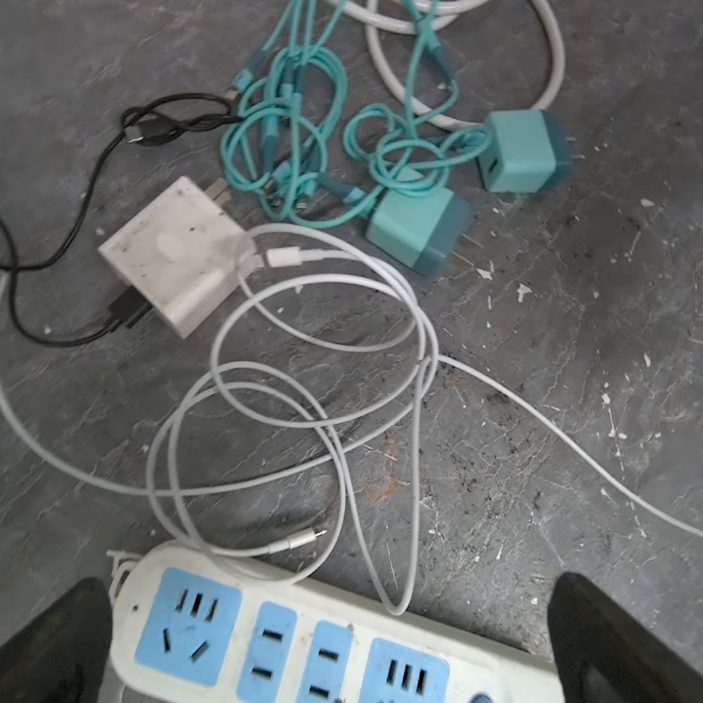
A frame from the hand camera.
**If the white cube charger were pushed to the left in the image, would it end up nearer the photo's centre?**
no

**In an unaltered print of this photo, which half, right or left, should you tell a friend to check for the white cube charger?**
left

